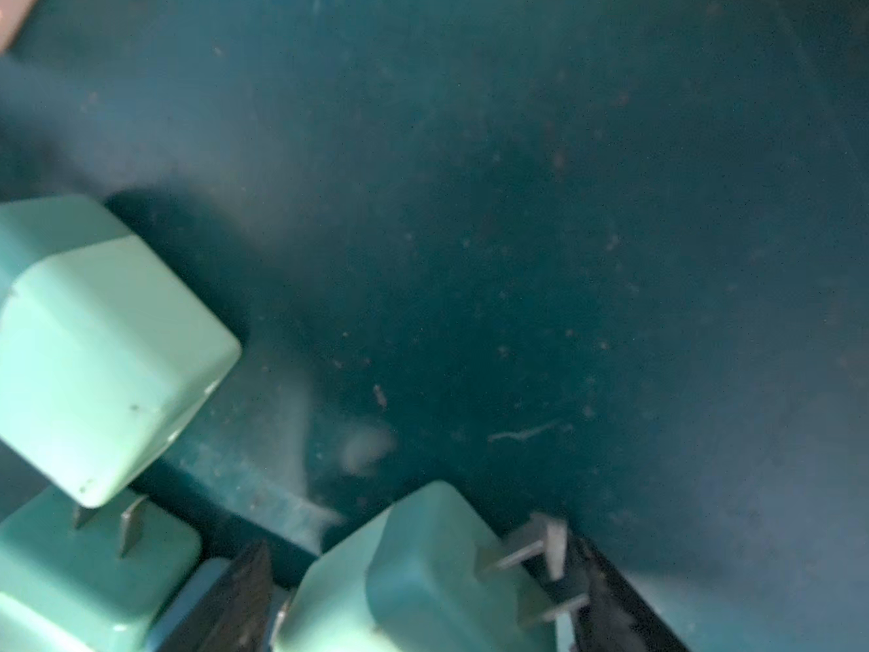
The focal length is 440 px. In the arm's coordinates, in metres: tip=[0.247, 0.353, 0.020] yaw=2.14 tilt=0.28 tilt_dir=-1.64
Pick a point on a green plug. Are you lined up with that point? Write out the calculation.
Green plug: pixel (391, 640)
Where the gripper would land: (430, 580)
Gap right in the picture ≈ -0.003 m
Gap up in the picture ≈ 0.006 m (measured parallel to the ground, though from here the point appears below the landing spot)
Picture right, in the arm's axes = (cos(yaw), sin(yaw)) = (cos(2.14), sin(2.14)) = (-0.539, 0.842)
Picture up, in the arm's axes = (-sin(yaw), cos(yaw)) = (-0.842, -0.539)
Move = gap right × picture right + gap up × picture up = -0.003 × (-0.539, 0.842) + 0.006 × (-0.842, -0.539) = (-0.003, -0.006) m
Goal = tip + move = (0.247, 0.353) + (-0.003, -0.006) = (0.244, 0.347) m
Distance to move = √((-0.003)² + (-0.006)²) = 0.007 m
Lined up (within 0.02 m)? 0.007 < 0.02, so yes
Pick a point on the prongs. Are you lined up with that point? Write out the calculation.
Prongs: pixel (525, 555)
Where the gripper would land: (430, 580)
Gap right in the picture ≈ 0.018 m
Gap up in the picture ≈ 0.013 m
Picture right, in the arm's axes = (cos(yaw), sin(yaw)) = (cos(2.14), sin(2.14)) = (-0.539, 0.842)
Picture up, in the arm's axes = (-sin(yaw), cos(yaw)) = (-0.842, -0.539)
Move = gap right × picture right + gap up × picture up = 0.018 × (-0.539, 0.842) + 0.013 × (-0.842, -0.539) = (-0.021, 0.008) m
Goal = tip + move = (0.247, 0.353) + (-0.021, 0.008) = (0.226, 0.361) m
Distance to move = √((-0.021)² + 0.008²) = 0.022 m
Lined up (within 0.02 m)? 0.022 ≥ 0.02, so no
